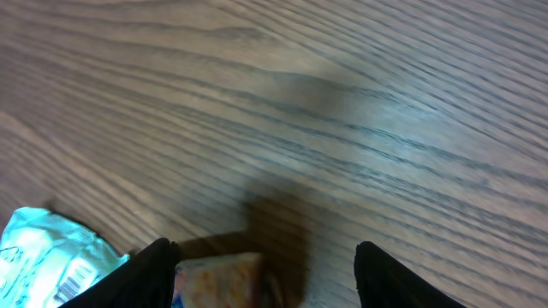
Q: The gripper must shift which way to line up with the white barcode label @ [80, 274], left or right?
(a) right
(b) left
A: b
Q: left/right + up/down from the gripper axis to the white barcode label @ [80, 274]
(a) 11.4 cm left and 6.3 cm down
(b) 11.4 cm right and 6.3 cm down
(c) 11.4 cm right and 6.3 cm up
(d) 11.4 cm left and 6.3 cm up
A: a
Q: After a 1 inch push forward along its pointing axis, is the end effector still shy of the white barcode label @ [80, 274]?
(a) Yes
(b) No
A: a
